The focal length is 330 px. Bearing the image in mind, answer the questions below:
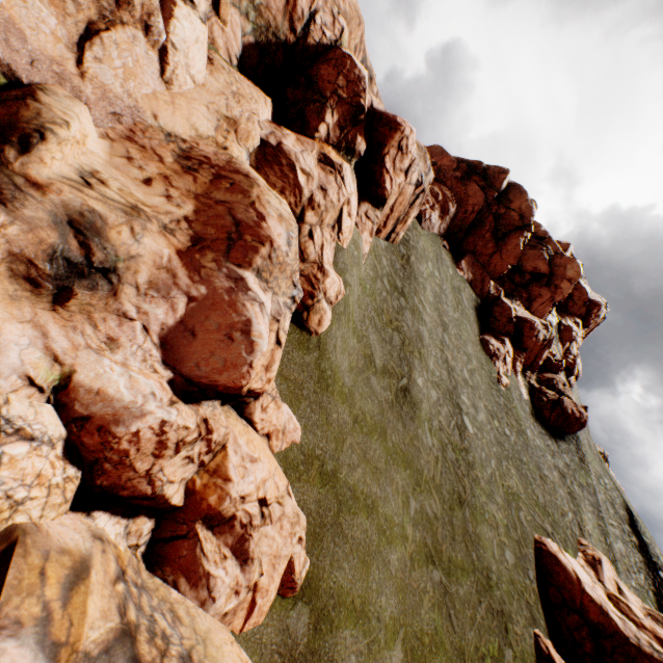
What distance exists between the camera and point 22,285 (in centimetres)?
550

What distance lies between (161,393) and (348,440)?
9.75 m

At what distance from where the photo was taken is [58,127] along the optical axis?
6057mm

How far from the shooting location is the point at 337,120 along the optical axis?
55.3 feet

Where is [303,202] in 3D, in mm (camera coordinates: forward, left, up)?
(13502, 1104, 5249)

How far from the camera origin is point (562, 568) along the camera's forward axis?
76.3 feet

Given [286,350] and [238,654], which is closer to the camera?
[238,654]

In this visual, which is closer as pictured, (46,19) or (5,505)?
(5,505)

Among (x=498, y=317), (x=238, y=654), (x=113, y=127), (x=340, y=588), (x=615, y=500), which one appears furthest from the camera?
(x=615, y=500)

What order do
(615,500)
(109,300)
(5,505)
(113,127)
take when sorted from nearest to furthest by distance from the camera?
(5,505), (109,300), (113,127), (615,500)

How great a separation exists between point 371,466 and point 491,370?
24641 millimetres

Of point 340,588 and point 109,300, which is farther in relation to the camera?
point 340,588

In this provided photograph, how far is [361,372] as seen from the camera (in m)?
16.8

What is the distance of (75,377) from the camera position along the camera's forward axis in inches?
216

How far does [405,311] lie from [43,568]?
21014 mm

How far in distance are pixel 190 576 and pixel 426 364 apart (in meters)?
18.4

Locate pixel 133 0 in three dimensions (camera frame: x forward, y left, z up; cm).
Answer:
(764, 454, 760)

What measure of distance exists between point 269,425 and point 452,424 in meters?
17.0

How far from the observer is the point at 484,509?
22065 millimetres

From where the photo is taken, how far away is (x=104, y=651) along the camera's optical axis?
4483 millimetres

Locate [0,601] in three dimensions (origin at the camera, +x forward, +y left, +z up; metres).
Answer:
(3.82, 3.79, -3.10)

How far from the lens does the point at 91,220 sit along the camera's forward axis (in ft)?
20.1

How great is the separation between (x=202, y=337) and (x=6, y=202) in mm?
3664
